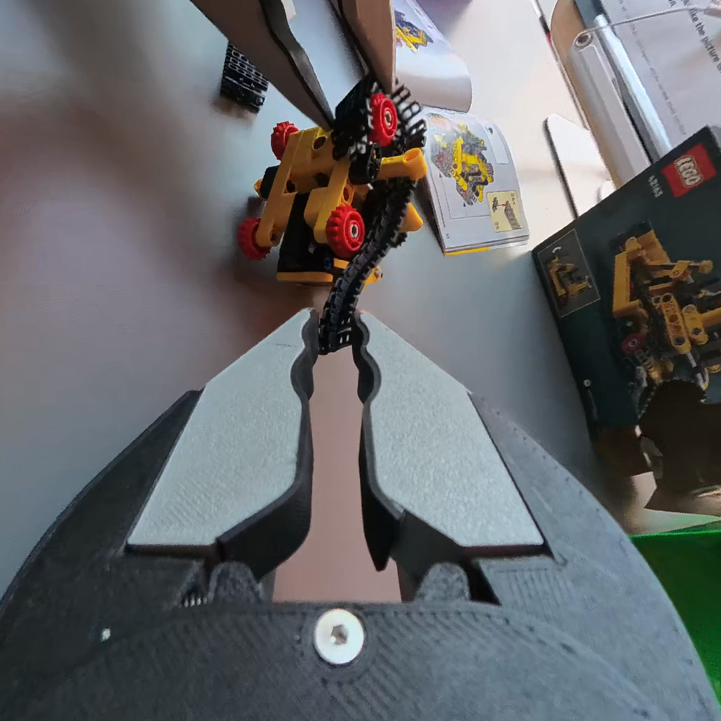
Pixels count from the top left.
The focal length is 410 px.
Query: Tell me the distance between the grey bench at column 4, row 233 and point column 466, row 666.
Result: 0.180m
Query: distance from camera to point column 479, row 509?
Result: 0.071m
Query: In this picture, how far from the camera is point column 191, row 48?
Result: 0.204m
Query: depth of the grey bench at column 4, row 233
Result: 0.135m
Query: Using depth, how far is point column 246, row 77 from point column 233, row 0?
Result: 0.073m
